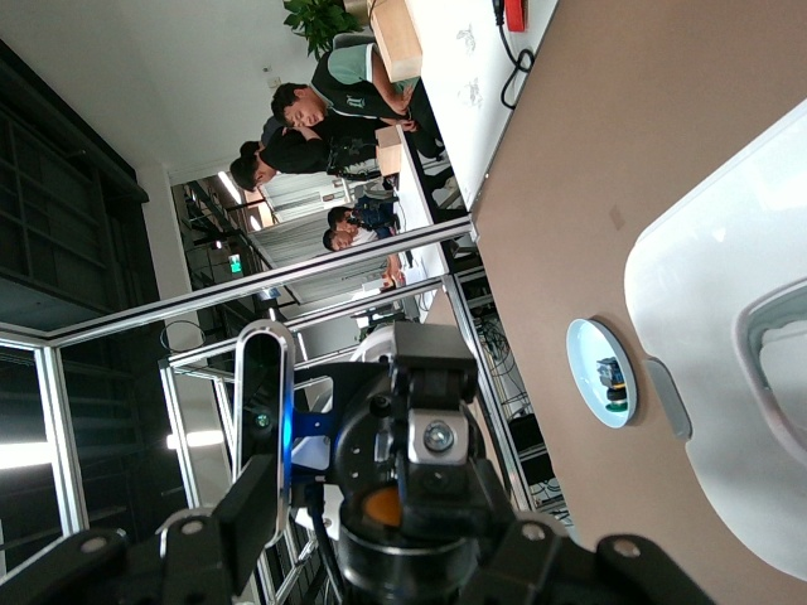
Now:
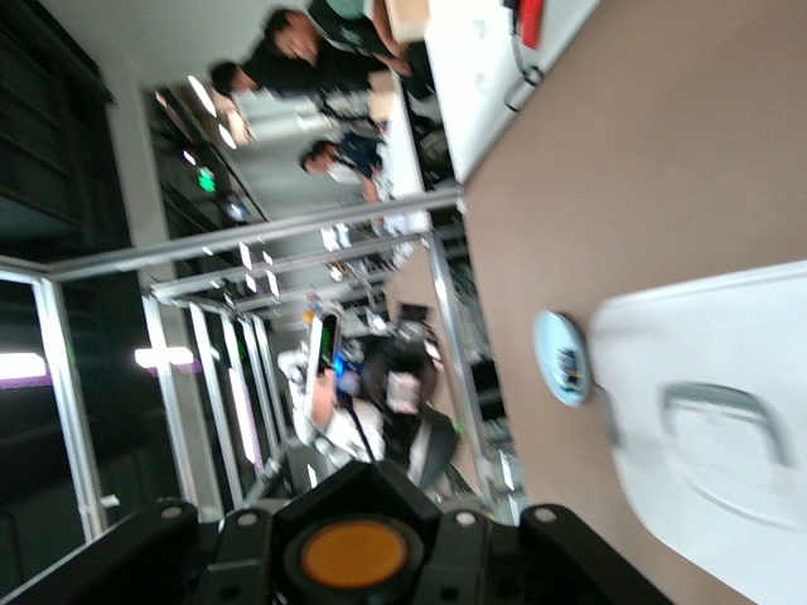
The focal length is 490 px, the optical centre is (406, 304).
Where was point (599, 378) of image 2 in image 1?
[646, 343]
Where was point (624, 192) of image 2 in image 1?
[644, 143]
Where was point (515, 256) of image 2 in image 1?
[534, 269]
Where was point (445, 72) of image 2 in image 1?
[442, 100]
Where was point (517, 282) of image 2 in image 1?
[541, 299]
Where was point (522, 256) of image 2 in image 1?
[542, 266]
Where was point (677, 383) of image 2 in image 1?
[764, 298]
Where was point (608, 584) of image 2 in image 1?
on the gripper
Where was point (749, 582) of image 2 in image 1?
out of view
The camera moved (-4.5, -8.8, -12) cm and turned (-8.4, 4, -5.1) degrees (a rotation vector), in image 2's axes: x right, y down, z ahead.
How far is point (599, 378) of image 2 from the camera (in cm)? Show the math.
Same point in image 1: (646, 343)
Lens distortion: small
Corrected for the turn = (646, 343) rotated by (8.4, -4, 5.1) degrees = (603, 290)
Parallax in y = 290 - 378 = -88 px
Pixels from centre = 290 - 304 = -14 px
Depth = (focal length * move down - pixels from centre * move ahead) / parallax = (490 * (-8.8) - (-14) * (-12)) / (-88) = (-4312 - 168) / (-88) = -4480 / (-88) = 50.9 cm
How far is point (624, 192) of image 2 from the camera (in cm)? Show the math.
Same point in image 1: (644, 143)
Lens distortion: small
Corrected for the turn = (644, 143) rotated by (8.4, -4, 5.1) degrees = (632, 87)
Parallax in y = 87 - 192 = -105 px
Pixels from centre = 87 - 304 = -217 px
Depth = (focal length * move down - pixels from centre * move ahead) / parallax = (490 * (-8.8) - (-217) * (-12)) / (-105) = (-4312 - 2604) / (-105) = -6916 / (-105) = 65.9 cm
